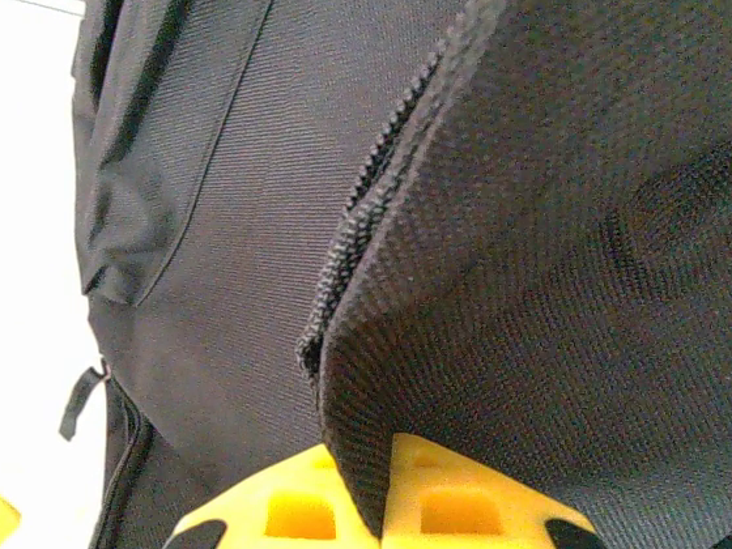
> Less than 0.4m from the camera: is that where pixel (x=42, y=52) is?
No.
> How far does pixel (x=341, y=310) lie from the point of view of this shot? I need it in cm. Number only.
7.2
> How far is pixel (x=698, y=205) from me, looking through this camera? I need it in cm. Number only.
8.8
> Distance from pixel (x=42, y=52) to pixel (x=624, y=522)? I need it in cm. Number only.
75.2
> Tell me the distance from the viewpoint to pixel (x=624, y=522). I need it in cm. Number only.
9.9
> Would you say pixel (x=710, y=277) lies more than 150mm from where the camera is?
No.
